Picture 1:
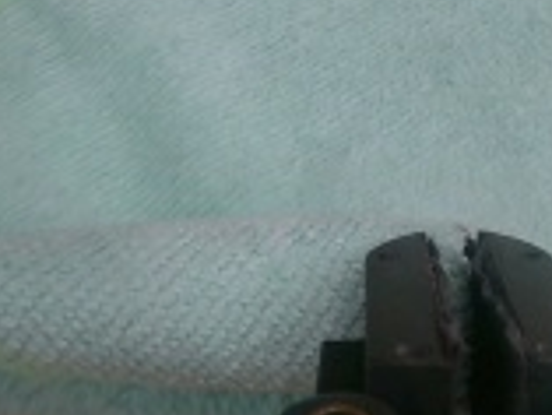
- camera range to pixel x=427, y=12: 189 mm
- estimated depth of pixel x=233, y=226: 113 mm
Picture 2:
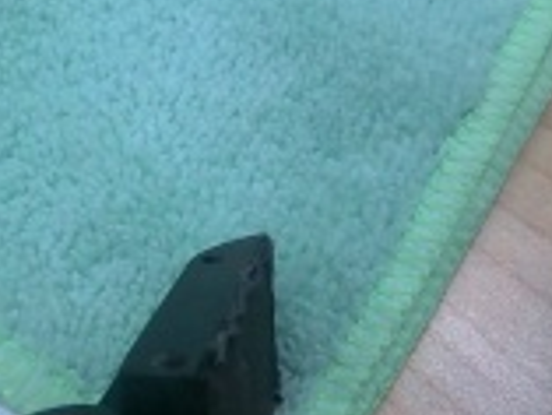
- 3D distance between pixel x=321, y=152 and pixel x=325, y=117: 5 mm
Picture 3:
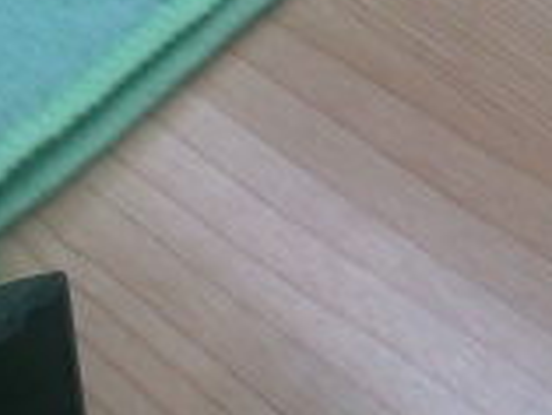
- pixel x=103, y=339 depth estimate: 122 mm
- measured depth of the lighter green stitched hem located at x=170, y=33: 141 mm
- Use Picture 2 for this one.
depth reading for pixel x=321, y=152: 103 mm
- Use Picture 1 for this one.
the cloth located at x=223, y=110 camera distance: 181 mm
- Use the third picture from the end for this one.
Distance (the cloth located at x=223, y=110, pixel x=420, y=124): 45 mm
